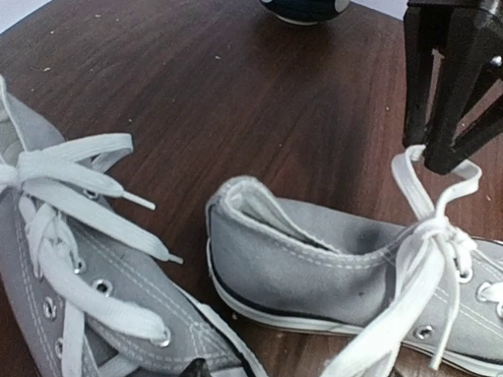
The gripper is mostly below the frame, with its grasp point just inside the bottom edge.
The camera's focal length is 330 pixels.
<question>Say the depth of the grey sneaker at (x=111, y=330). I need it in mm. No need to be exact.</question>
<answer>about 102 mm</answer>
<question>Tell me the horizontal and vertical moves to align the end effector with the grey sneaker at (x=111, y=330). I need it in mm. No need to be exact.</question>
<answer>64 mm to the left and 3 mm up</answer>
